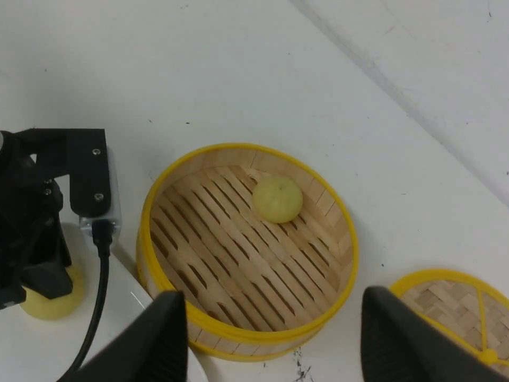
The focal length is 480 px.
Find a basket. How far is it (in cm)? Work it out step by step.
Position in the image: (263, 275)
Edges: (174, 163), (317, 331)
Apparent size = √((317 - 174)² + (331 - 163)²) = 221 px
True size ≈ 22.5 cm
Depth = focal length × true size / apparent size = 480 × 22.5 / 221 = 48.9 cm
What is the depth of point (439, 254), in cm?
60.7
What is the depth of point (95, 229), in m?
0.34
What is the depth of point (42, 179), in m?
0.34
